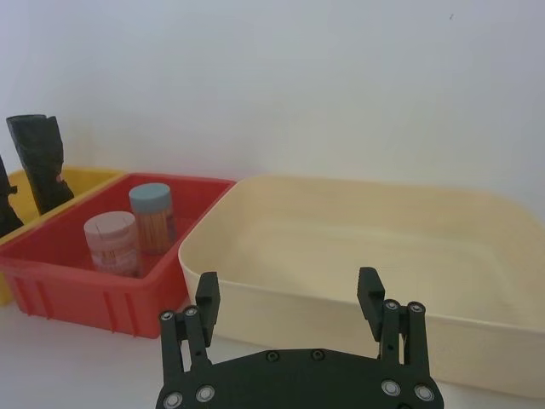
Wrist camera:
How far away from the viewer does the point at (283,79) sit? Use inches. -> Depth: 16.1 in.
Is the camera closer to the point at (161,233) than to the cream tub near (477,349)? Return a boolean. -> false
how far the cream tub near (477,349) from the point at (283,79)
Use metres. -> 0.336 m
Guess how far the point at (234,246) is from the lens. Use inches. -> Estimated at 16.2 in.
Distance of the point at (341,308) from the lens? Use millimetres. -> The depth is 227 mm.
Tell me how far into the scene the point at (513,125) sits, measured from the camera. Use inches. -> Depth: 13.8 in.
